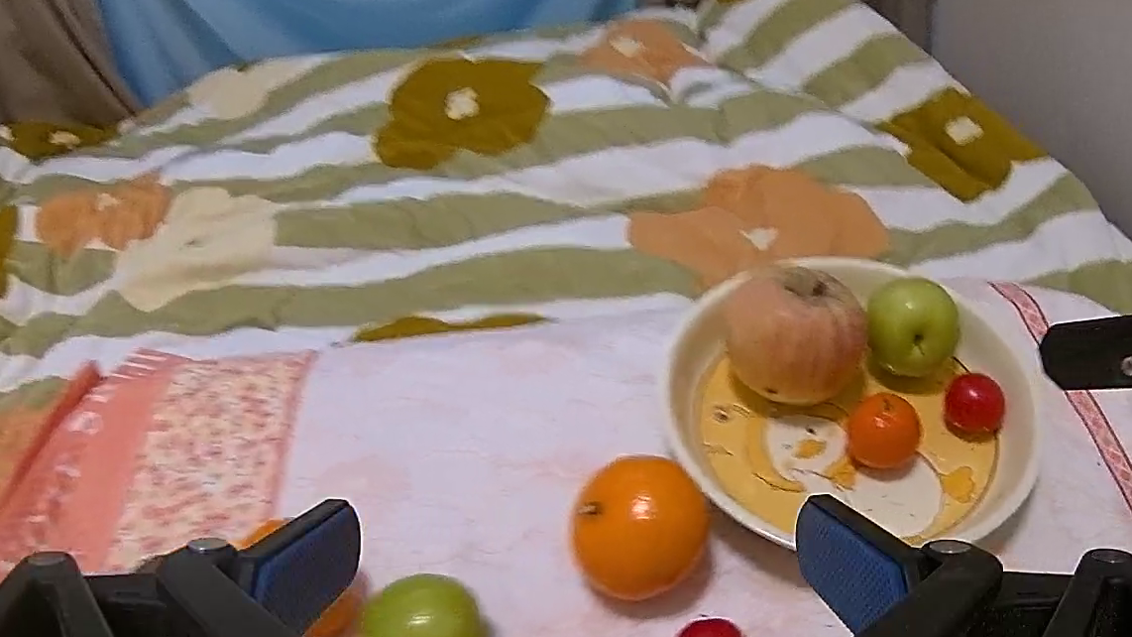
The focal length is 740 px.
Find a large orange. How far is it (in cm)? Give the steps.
Pixel: (637, 530)
Edges: (581, 567), (696, 485)
Span in the image = sqrt((696 - 581)^2 + (567 - 485)^2) = 141 px
Actual span ≈ 5.8 cm
Distance = focal length * actual span / span in the image = 740 * 5.8 / 141 = 30.4 cm
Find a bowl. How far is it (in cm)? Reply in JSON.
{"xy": [698, 342], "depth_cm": 39.1}
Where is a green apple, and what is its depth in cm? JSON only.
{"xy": [422, 629], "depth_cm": 26.2}
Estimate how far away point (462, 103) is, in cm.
99.1
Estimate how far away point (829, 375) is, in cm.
33.9
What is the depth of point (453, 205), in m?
0.866
